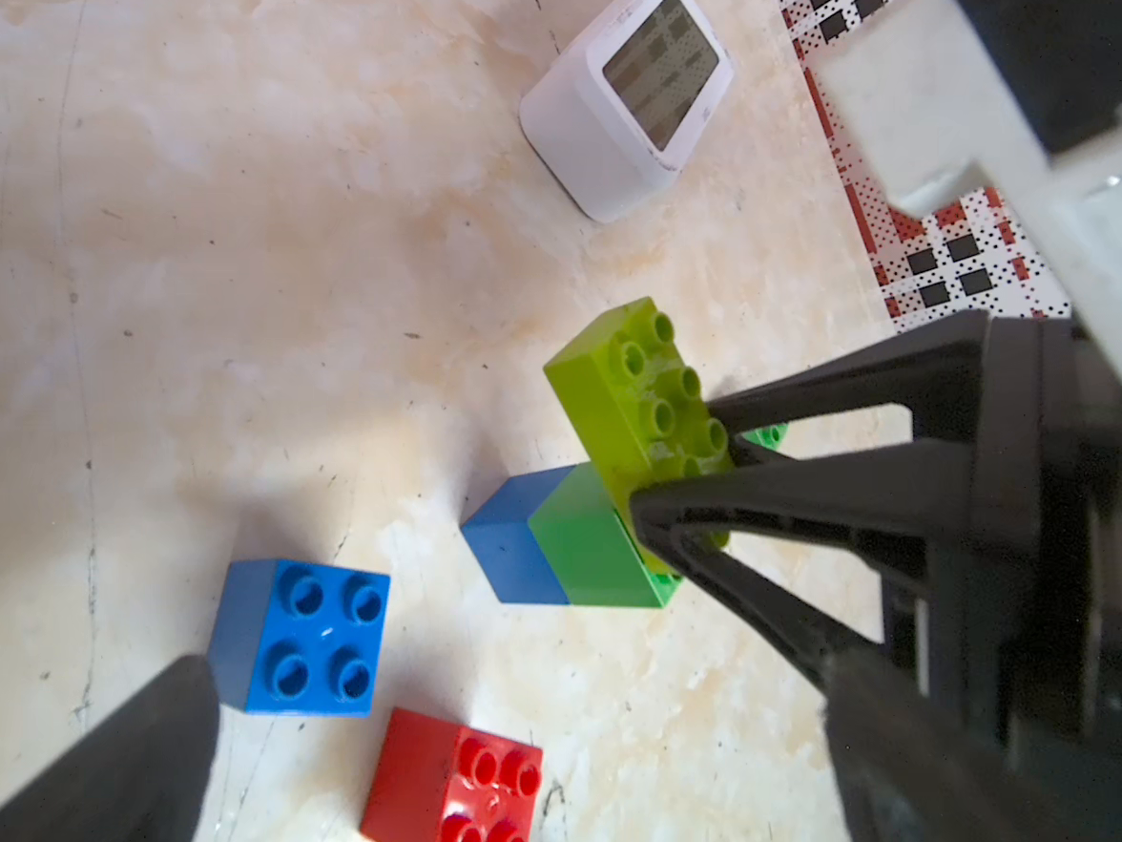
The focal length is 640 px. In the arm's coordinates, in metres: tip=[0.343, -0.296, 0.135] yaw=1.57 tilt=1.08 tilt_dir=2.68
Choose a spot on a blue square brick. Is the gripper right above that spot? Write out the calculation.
Blue square brick: at (302, 639)
Going straight down, the gripper lands at: (303, 674)
Gap right in the picture ≈ 0.000 m
Gap up in the picture ≈ 0.007 m
Picture right, in the arm's axes = (cos(yaw), sin(yaw)) = (cos(1.57), sin(1.57)) = (0.001, 1.000)
Picture up, in the arm's axes = (-sin(yaw), cos(yaw)) = (-1.000, 0.001)
Move = gap right × picture right + gap up × picture up = 0.000 × (0.001, 1.000) + 0.007 × (-1.000, 0.001) = (-0.007, 0.000) m
New position = tip + move = (0.343, -0.296) + (-0.007, 0.000) = (0.336, -0.296) m
Distance to move = √((-0.007)² + 0.000²) = 0.007 m
Lined up (within 0.02 m)? 0.007 < 0.02, so yes
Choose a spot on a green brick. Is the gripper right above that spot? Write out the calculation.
Green brick: at (591, 557)
Going straight down, the gripper lands at: (303, 674)
Gap right in the picture ≈ 0.080 m
Gap up in the picture ≈ 0.028 m
Picture right, in the arm's axes = (cos(yaw), sin(yaw)) = (cos(1.57), sin(1.57)) = (0.001, 1.000)
Picture up, in the arm's axes = (-sin(yaw), cos(yaw)) = (-1.000, 0.001)
Move = gap right × picture right + gap up × picture up = 0.080 × (0.001, 1.000) + 0.028 × (-1.000, 0.001) = (-0.028, 0.080) m
New position = tip + move = (0.343, -0.296) + (-0.028, 0.080) = (0.315, -0.216) m
Distance to move = √((-0.028)² + 0.080²) = 0.085 m
Lined up (within 0.02 m)? 0.085 ≥ 0.02, so no
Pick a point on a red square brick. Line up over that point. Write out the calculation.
Red square brick: at (452, 791)
Going straight down, the gripper lands at: (303, 674)
Gap right in the picture ≈ 0.048 m
Gap up in the picture ≈ -0.027 m
Picture right, in the arm's axes = (cos(yaw), sin(yaw)) = (cos(1.57), sin(1.57)) = (0.001, 1.000)
Picture up, in the arm's axes = (-sin(yaw), cos(yaw)) = (-1.000, 0.001)
Move = gap right × picture right + gap up × picture up = 0.048 × (0.001, 1.000) + (-0.027) × (-1.000, 0.001) = (0.027, 0.048) m
New position = tip + move = (0.343, -0.296) + (0.027, 0.048) = (0.370, -0.248) m
Distance to move = √(0.027² + 0.048²) = 0.055 m
Lined up to begin with (within 0.02 m)? 0.055 ≥ 0.02, so no
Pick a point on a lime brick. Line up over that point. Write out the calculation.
Lime brick: at (632, 395)
Going straight down, the gripper lands at: (303, 674)
Gap right in the picture ≈ 0.052 m
Gap up in the picture ≈ 0.059 m
Picture right, in the arm's axes = (cos(yaw), sin(yaw)) = (cos(1.57), sin(1.57)) = (0.001, 1.000)
Picture up, in the arm's axes = (-sin(yaw), cos(yaw)) = (-1.000, 0.001)
Move = gap right × picture right + gap up × picture up = 0.052 × (0.001, 1.000) + 0.059 × (-1.000, 0.001) = (-0.059, 0.052) m
New position = tip + move = (0.343, -0.296) + (-0.059, 0.052) = (0.284, -0.244) m
Distance to move = √((-0.059)² + 0.052²) = 0.079 m
Lined up to begin with (within 0.02 m)? 0.079 ≥ 0.02, so no
